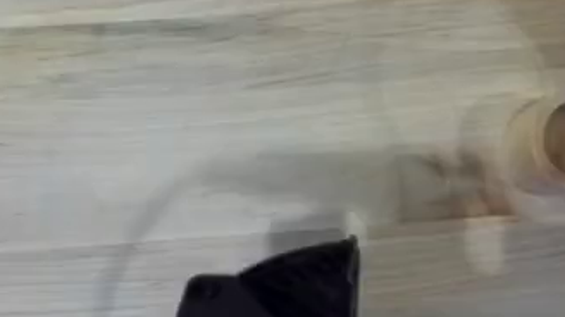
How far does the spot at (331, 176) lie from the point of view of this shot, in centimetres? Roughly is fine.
39 cm
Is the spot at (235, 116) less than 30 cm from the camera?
Nope
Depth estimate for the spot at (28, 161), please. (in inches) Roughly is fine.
16 in
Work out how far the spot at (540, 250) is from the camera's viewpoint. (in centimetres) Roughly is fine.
38 cm
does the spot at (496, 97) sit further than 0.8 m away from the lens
Nope
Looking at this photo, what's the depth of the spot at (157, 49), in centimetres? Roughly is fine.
41 cm
